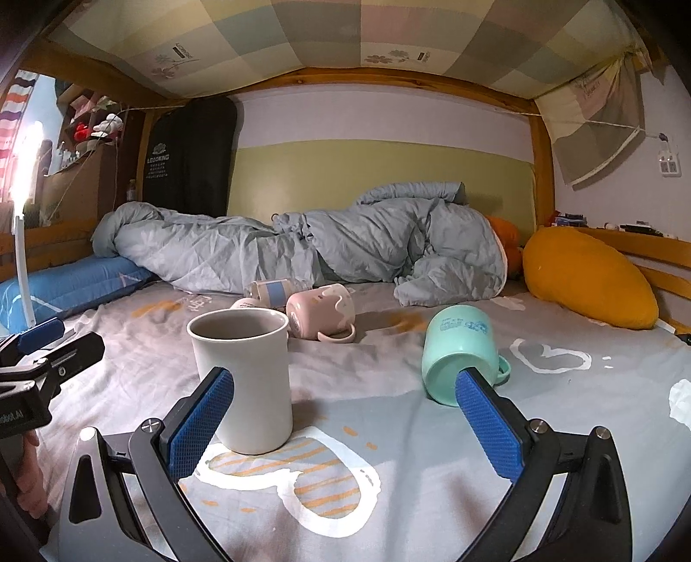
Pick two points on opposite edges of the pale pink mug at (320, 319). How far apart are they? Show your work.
Actual span ≈ 8.5 cm
Endpoints: (320, 287), (320, 340)
Apparent span = 340 − 287 = 53 px
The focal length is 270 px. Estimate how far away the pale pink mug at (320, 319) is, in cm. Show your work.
Depth = focal length × actual span / apparent span = 270 × 8.5 / 53 = 43.3 cm
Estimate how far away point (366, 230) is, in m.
0.753
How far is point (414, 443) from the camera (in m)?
0.192
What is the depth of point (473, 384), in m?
0.094
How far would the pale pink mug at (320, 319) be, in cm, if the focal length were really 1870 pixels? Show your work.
Depth = focal length × actual span / apparent span = 1870 × 8.5 / 53 = 299.9 cm
